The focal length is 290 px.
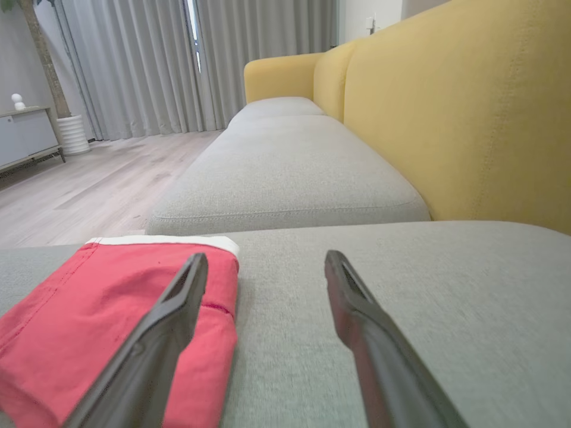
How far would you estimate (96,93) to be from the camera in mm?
3251

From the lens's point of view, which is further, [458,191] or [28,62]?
[28,62]

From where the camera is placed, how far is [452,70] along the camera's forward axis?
1.743 feet

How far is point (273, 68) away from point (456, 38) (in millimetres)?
2186

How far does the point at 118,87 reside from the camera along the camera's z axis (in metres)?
3.25

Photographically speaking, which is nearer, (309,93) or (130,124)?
(309,93)

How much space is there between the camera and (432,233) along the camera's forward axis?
0.37m

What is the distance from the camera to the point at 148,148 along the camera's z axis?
2826mm

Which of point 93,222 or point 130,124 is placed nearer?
point 93,222

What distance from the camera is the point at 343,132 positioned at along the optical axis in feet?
3.40

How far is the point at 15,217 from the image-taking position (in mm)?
1437

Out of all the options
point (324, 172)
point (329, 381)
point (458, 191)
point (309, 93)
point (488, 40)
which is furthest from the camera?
point (309, 93)

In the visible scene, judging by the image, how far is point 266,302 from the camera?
243 millimetres

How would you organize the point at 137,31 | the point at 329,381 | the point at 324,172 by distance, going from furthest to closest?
1. the point at 137,31
2. the point at 324,172
3. the point at 329,381

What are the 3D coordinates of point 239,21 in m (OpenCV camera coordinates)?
(-0.464, -1.941, 3.063)

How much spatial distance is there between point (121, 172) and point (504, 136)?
2.24 metres

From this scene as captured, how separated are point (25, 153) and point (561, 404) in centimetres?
295.5

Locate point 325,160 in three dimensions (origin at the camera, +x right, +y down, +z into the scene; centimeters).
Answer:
(8.9, -12.0, 69.2)

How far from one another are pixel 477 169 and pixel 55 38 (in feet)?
13.17

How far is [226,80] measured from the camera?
3276 mm

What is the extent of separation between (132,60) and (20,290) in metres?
3.64

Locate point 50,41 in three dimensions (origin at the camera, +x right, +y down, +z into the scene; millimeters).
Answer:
(-2376, -1761, 2843)

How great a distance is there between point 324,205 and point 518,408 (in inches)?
15.81
